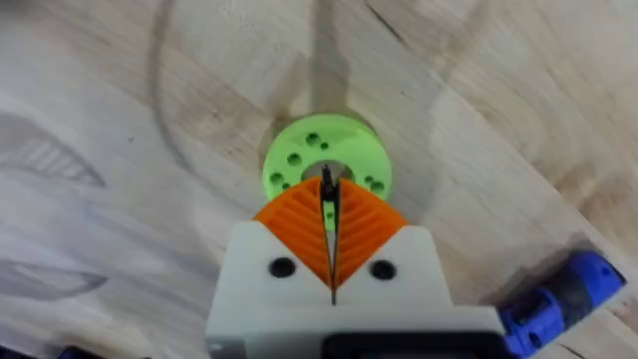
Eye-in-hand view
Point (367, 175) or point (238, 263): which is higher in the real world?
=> Of point (367, 175) and point (238, 263), point (238, 263) is higher.
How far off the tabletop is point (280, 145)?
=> Relative to the tabletop, the height of point (280, 145) is 19 mm.
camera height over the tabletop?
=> The camera is 230 mm above the tabletop.
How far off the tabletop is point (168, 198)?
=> Measured up from the tabletop, point (168, 198) is at 0 mm.
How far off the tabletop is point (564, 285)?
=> Measured up from the tabletop, point (564, 285) is at 25 mm.
